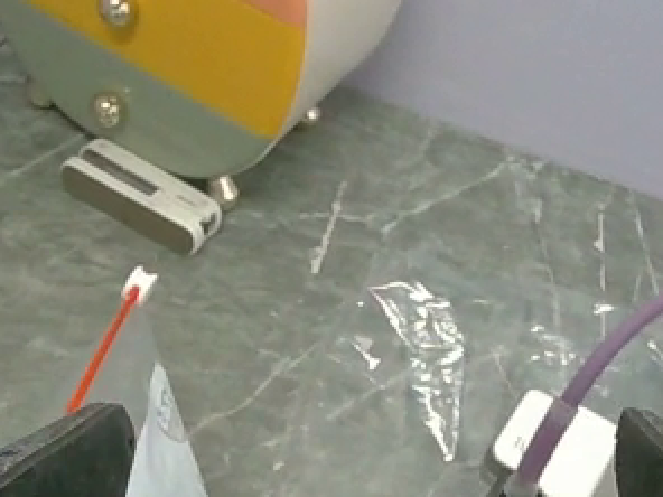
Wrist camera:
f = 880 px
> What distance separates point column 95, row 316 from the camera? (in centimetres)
55.3 centimeters
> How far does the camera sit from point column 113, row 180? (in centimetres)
59.9 centimeters
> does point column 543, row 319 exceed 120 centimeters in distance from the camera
no
